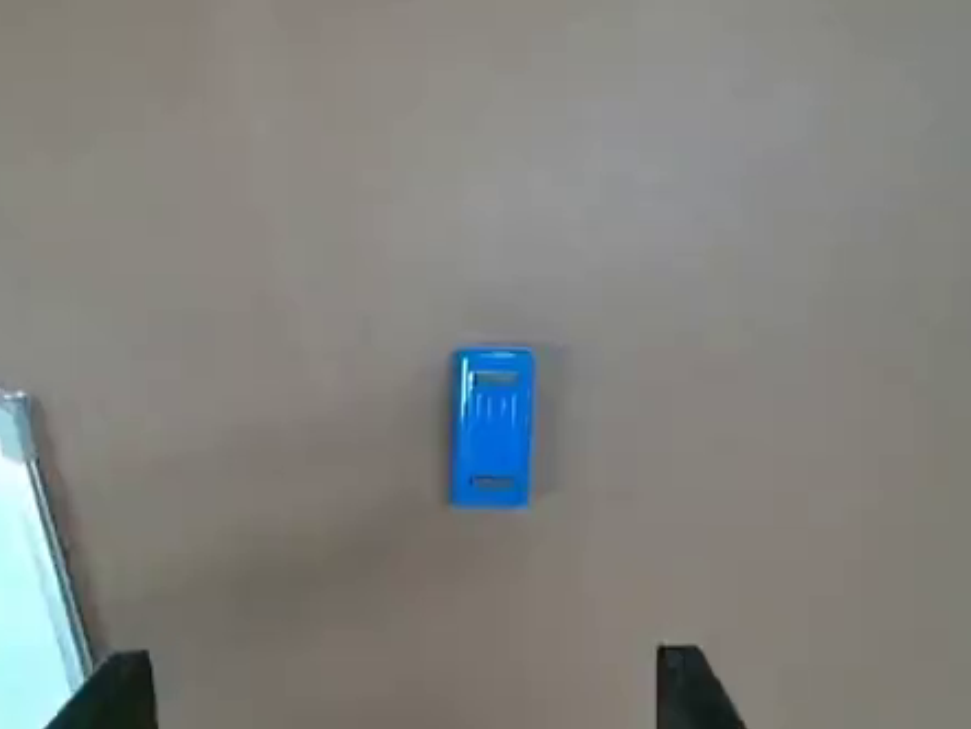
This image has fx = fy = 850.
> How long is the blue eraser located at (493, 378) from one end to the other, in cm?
It's about 11.1cm long.
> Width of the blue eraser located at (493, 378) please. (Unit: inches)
About 2.1in, judging by the image.
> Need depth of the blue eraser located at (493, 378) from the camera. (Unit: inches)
Roughly 22.8in.
